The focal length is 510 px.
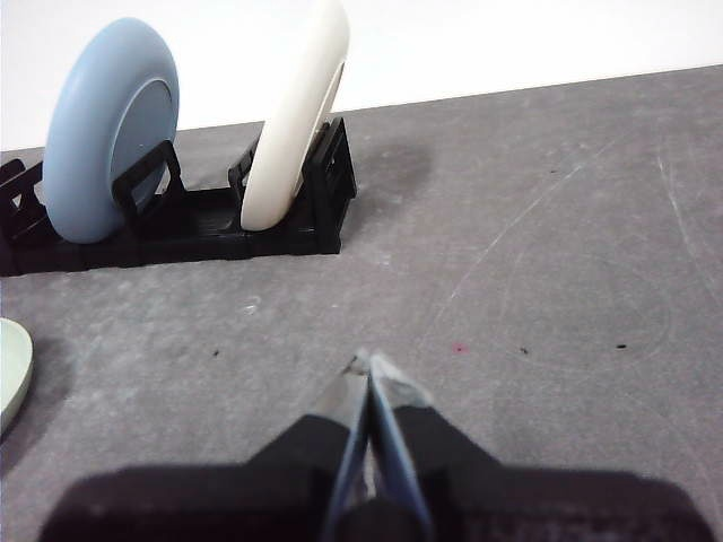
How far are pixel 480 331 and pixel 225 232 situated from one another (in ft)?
0.771

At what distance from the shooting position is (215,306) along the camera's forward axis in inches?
15.05

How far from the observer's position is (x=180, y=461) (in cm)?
26.9

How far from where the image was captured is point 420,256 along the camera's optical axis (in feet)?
1.301

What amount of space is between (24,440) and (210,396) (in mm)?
109

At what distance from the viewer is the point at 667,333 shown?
290 millimetres

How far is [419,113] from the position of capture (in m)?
0.692

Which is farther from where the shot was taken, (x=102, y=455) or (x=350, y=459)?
(x=102, y=455)

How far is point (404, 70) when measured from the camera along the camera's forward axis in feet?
2.387

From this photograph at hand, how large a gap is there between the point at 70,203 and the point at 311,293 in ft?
0.634

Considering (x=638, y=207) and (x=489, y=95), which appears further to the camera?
(x=489, y=95)

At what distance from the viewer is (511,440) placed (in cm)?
24.9

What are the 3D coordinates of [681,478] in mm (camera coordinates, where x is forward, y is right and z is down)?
(220, 134, 90)

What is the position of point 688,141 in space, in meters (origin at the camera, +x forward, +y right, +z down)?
(0.489, 0.304, -0.122)

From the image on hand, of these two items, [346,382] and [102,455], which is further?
[102,455]

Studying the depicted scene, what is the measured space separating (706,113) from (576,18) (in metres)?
0.222

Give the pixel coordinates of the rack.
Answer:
(181, 232)

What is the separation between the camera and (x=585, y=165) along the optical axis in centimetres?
48.2
